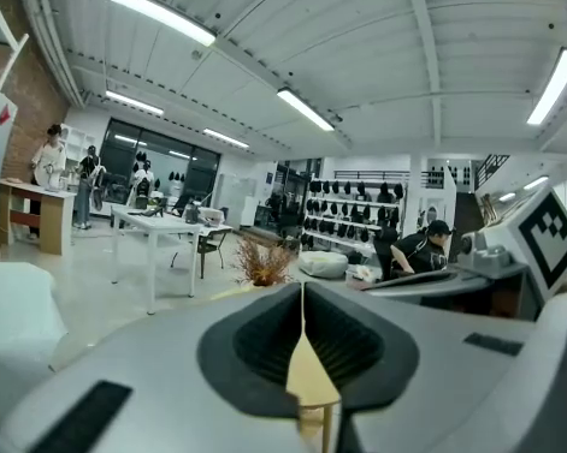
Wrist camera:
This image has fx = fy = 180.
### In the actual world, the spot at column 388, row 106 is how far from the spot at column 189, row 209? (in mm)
Roughly 2958 mm.

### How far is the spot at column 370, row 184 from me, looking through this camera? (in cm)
Roughly 300.7 cm.

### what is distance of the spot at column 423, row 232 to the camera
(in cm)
Roughly 155.4 cm.

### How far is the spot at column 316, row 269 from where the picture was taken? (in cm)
Roughly 308.3 cm.

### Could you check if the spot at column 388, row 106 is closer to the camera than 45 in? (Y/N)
N.

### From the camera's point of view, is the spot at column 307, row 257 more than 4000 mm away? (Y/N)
N.

